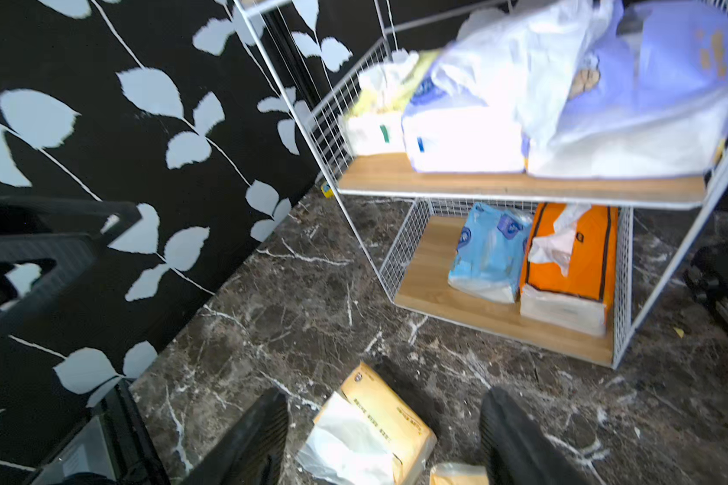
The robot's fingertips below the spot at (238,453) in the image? no
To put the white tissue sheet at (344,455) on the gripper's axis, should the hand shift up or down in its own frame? down
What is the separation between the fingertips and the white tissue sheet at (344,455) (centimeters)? ~29.3 cm
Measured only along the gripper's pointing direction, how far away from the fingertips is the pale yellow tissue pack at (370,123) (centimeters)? ~24.6 cm
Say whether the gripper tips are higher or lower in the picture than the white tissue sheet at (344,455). higher
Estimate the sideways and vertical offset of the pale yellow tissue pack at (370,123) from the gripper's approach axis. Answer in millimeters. 11 mm left, 49 mm up
